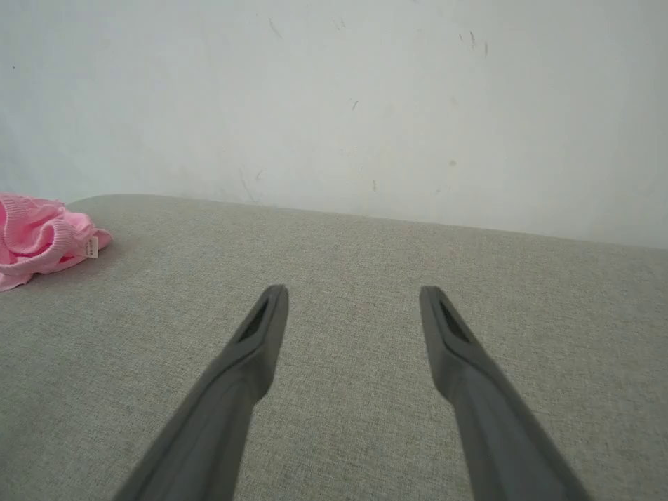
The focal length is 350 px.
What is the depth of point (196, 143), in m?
0.660
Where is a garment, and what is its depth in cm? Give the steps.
Location: (28, 237)
Opposite edges: (5, 290), (46, 200)
Size in the image = sqrt((46 - 5)^2 + (290 - 200)^2) = 99 px
True size ≈ 10.7 cm
Depth = focal length * true size / size in the image = 350 * 10.7 / 99 = 37.8 cm
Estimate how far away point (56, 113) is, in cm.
73.2
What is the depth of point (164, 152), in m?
0.699
